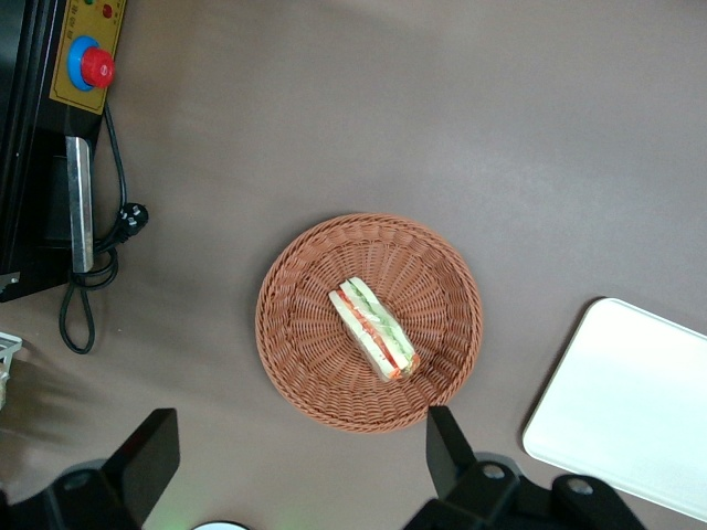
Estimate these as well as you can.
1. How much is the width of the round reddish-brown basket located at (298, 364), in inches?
11
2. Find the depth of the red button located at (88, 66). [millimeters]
472
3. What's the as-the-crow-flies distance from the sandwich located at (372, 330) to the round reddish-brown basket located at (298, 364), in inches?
6
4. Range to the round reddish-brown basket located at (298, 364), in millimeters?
594
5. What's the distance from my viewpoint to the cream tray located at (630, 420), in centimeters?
64
